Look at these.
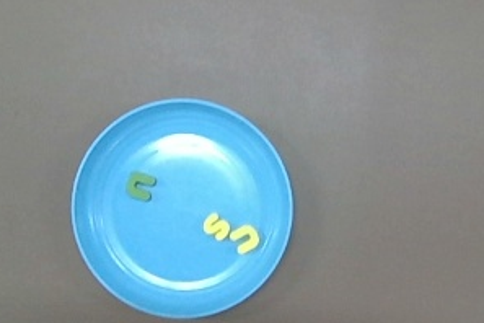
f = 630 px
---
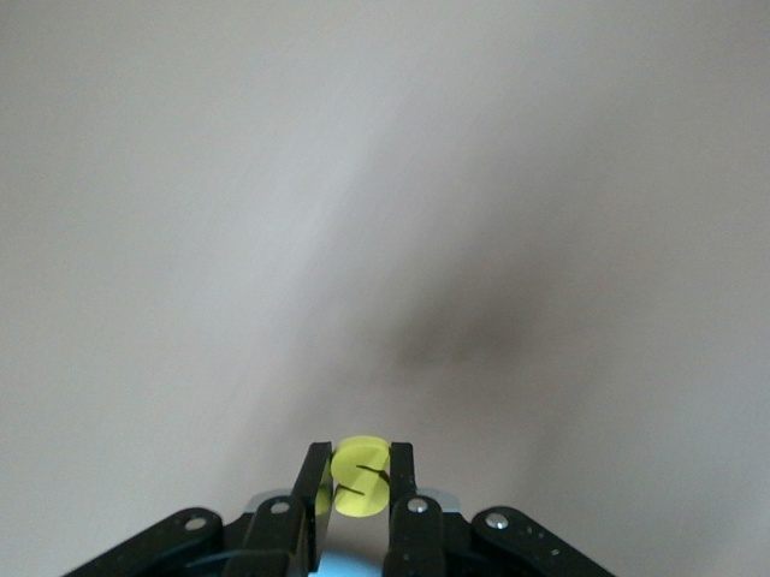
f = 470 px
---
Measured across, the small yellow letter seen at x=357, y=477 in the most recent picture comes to 17 millimeters.
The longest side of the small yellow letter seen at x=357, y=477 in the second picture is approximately 26 millimeters.
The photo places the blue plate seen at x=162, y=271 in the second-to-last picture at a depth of 585 millimeters.
